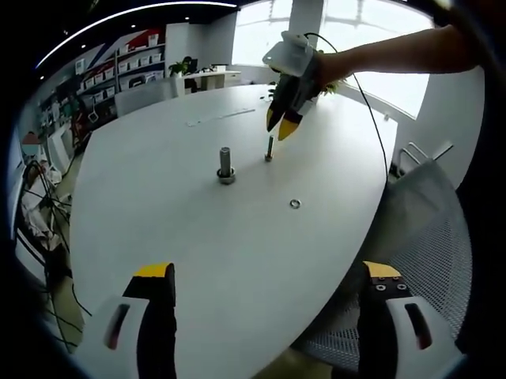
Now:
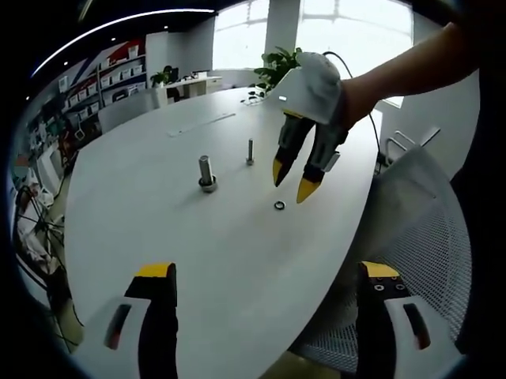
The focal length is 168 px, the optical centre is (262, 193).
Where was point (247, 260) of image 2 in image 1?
[260, 254]
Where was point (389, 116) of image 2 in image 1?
[404, 127]
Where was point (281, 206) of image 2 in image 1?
[297, 205]
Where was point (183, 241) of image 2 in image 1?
[197, 230]
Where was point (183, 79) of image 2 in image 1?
[201, 71]
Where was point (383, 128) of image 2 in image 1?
[398, 138]
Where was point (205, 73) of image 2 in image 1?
[223, 67]
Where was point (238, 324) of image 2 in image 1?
[245, 317]
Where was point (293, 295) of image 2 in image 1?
[302, 293]
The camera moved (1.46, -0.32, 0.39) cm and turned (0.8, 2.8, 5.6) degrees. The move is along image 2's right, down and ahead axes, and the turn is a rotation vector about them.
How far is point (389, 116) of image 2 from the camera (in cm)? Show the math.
Same point in image 1: (404, 127)
Lens distortion: too large to triangulate
Depth ~ 160.6 cm
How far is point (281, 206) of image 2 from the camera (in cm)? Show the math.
Same point in image 1: (297, 205)
Lens distortion: small
Corrected for the turn = (297, 205) rotated by (-0.8, -2.8, -5.6) degrees = (290, 204)
Shift in x = 290 - 281 = 9 px, too small to triangulate
Depth ~ 28.2 cm
